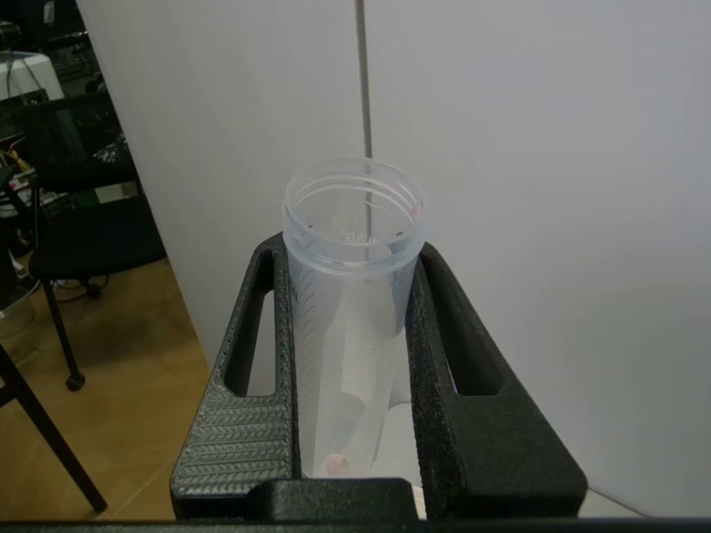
Between the spot at (452,147) and the emptied test tube at (352,311), which is nearer the lens? emptied test tube at (352,311)
From the camera, how far is the spot at (574,326), in centimetres? 38.3
Depth estimate for the spot at (214,505), please. I need it in centimetres. 6.4
Work out how far the spot at (204,223) is from the camera's viewpoint. I need it in centimetres. 64.2
Which of these two is further from the camera: the spot at (561,380), the spot at (108,284)? spot at (108,284)
From the camera, how far is the spot at (372,367), in centimetres? 12.8
distance the spot at (108,284) and the emptied test tube at (352,311)
I need it in centimetres. 234.2
how far between the spot at (452,147) and the spot at (372,367)
I need it in centimetres. 26.2
